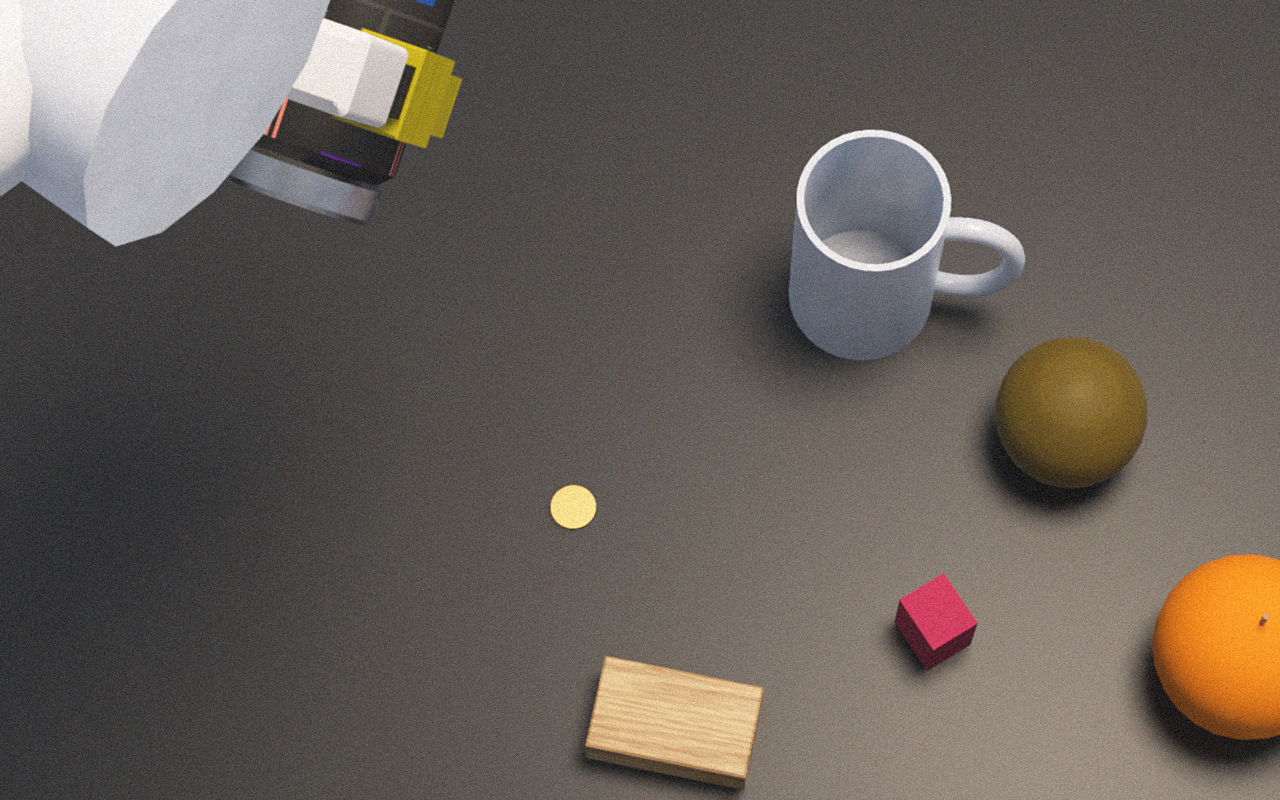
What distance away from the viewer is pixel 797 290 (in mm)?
1358

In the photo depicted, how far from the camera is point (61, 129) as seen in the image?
776mm

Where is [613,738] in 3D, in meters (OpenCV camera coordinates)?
(-0.011, 0.145, 1.300)

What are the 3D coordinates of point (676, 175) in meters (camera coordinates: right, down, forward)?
(0.017, -0.105, 1.416)

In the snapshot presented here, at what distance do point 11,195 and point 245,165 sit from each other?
381mm

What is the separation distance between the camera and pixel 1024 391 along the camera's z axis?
1315 millimetres

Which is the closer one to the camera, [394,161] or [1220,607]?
[394,161]

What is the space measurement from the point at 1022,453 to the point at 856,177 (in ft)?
0.469

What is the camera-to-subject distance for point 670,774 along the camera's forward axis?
4.317ft

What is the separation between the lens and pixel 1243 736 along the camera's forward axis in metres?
1.283

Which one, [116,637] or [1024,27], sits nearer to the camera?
[116,637]

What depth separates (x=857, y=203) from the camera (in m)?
1.372

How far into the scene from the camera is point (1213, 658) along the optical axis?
1.264 metres

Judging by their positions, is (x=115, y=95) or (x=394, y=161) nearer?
(x=115, y=95)

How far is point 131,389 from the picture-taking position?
1383 millimetres

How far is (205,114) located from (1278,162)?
0.725 m

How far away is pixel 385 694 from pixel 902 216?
316mm
